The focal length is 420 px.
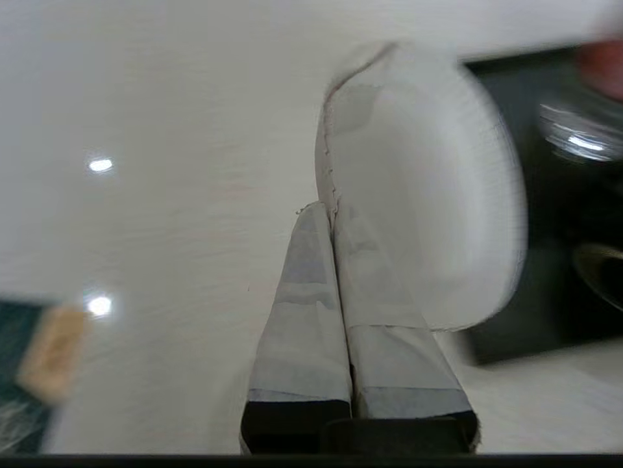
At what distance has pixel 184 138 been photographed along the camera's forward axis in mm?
360

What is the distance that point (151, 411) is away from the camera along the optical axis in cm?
26.5

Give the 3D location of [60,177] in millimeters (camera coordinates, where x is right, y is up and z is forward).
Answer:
(-212, 47, 346)

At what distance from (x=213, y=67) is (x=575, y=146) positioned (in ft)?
1.02

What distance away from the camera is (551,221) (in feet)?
1.03

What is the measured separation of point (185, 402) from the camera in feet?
0.88

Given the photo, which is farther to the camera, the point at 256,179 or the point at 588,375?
the point at 256,179

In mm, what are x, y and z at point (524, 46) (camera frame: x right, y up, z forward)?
(190, 167, 387)

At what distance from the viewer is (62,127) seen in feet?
1.22

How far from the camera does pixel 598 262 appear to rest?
27.1cm

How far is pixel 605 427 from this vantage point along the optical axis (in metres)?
0.26

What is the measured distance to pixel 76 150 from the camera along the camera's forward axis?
14.10 inches

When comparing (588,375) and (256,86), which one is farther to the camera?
(256,86)

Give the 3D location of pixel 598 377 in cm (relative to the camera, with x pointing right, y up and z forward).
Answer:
(17.9, -9.0, 27.0)

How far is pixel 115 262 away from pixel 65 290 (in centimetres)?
4.0

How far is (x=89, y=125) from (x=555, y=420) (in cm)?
42.0

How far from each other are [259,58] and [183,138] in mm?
110

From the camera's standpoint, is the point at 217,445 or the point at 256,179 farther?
the point at 256,179

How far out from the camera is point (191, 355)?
0.28 meters

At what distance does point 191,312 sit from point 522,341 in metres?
0.22

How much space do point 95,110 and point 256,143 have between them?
15.6 cm
